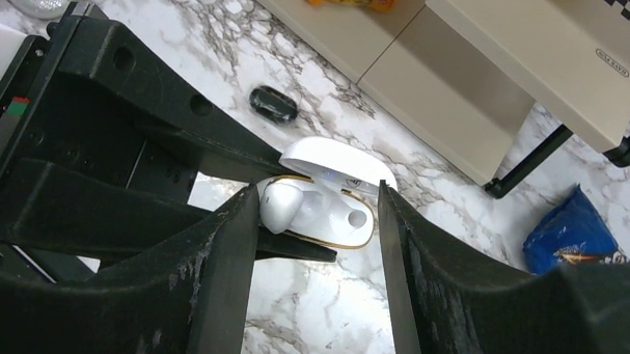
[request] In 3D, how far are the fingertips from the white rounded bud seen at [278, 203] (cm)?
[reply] 1.8 cm.
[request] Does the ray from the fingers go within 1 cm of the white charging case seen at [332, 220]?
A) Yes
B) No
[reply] B)
